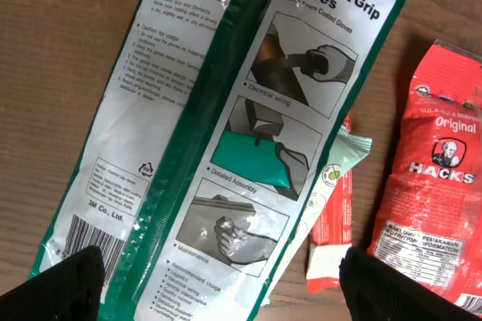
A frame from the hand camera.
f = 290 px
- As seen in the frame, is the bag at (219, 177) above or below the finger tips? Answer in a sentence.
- The bag at (219, 177) appears above the finger tips in the frame.
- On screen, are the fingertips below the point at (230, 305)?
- No.
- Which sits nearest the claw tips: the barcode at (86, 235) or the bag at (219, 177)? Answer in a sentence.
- It would be the bag.
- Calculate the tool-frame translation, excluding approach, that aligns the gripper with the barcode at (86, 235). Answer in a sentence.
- You'd move 7.5 cm to the left and 3.7 cm down.
